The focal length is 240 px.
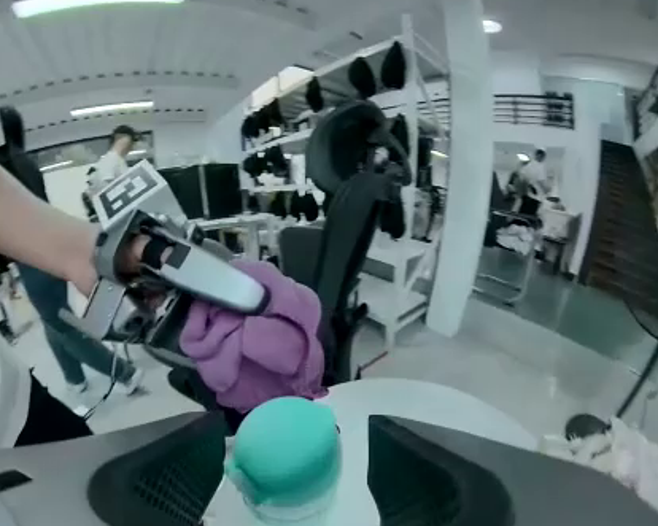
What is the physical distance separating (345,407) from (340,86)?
2.183m

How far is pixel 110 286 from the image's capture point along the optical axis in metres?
0.152

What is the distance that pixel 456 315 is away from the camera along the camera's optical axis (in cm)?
170.4

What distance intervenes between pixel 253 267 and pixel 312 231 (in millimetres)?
1039

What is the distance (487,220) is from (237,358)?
6.638 feet

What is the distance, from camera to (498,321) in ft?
5.064

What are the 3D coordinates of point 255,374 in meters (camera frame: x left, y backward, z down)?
(0.055, -0.165, 0.085)

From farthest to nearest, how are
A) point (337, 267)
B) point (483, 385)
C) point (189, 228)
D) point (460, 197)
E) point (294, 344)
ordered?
point (460, 197) > point (483, 385) > point (337, 267) > point (189, 228) > point (294, 344)

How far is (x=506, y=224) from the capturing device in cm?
165.0

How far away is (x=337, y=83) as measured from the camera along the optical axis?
1713 mm

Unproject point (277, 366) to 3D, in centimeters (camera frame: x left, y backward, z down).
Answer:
(3.4, -15.2, 7.0)

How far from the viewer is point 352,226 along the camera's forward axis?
13.46 inches

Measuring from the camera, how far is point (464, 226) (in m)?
1.594

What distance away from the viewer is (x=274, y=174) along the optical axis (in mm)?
2260

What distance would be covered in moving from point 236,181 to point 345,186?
6.913 feet

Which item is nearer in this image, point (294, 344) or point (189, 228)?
point (294, 344)

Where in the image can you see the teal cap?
(286, 450)

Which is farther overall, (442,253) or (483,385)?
(442,253)
